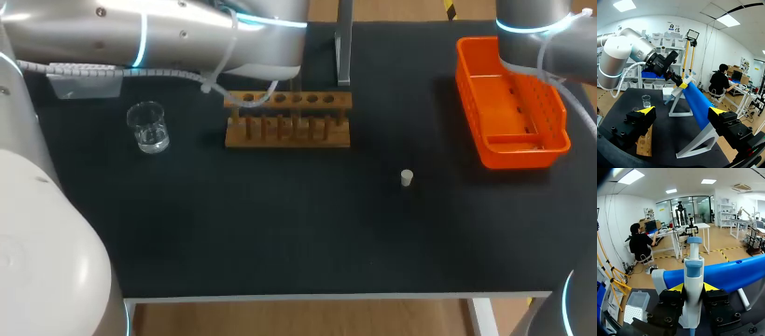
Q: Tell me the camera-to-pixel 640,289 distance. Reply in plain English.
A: About 39.0 cm from the camera.
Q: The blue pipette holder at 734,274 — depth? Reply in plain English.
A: Approximately 9.8 cm.
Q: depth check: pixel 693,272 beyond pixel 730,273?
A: no
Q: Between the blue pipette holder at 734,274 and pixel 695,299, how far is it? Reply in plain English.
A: Estimated: 7.8 cm.
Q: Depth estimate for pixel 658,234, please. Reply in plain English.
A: 158.4 cm from the camera.
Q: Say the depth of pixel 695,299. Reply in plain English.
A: Close to 8.4 cm.
